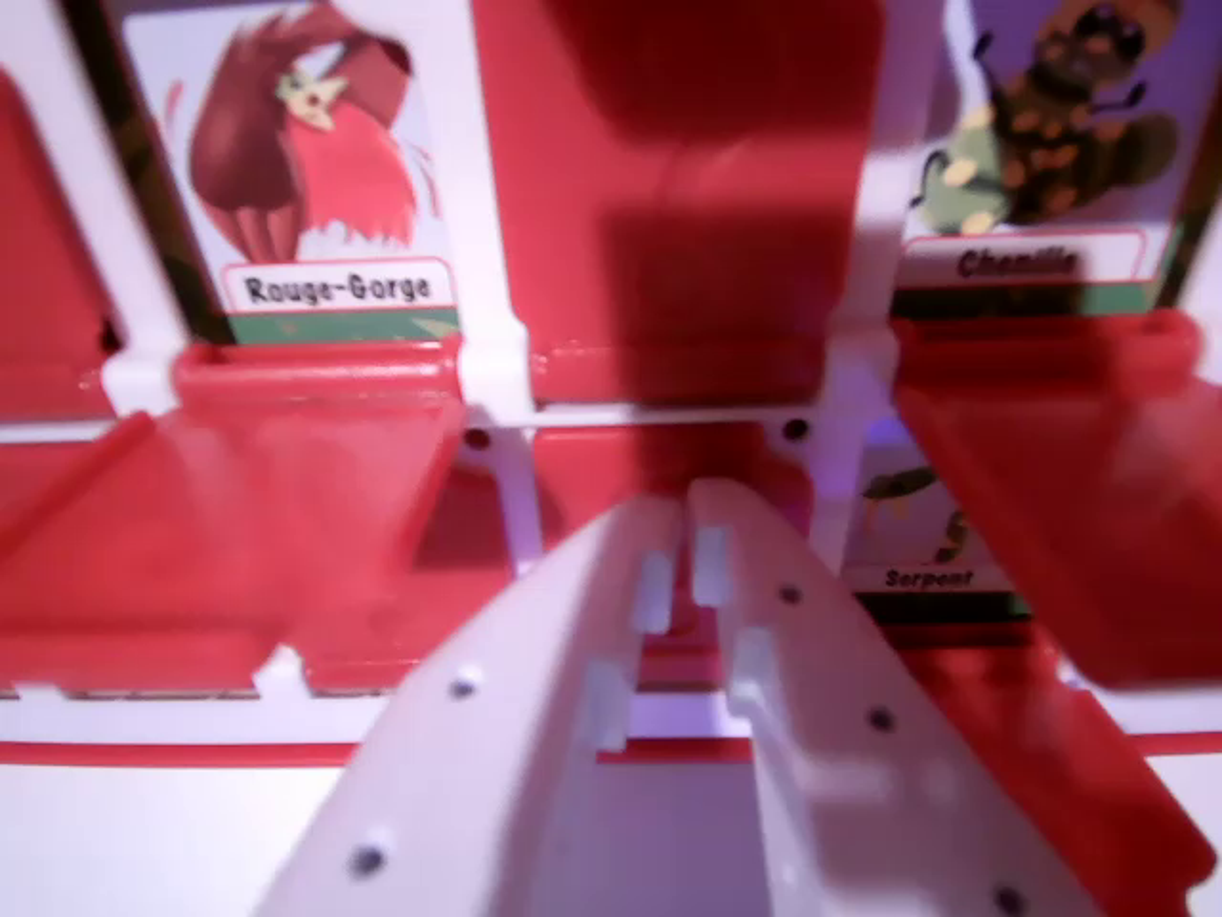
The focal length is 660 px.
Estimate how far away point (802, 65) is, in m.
0.047
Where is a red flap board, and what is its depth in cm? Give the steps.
Position in the image: (680, 144)
Edge pixels: (499, 201), (854, 201)
Apparent size = 854 - 499 = 355 px
Real size ≈ 2.8 cm
Distance = focal length × real size / apparent size = 660 × 2.8 / 355 = 5.2 cm
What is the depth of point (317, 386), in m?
0.061
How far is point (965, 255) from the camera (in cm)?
6.1
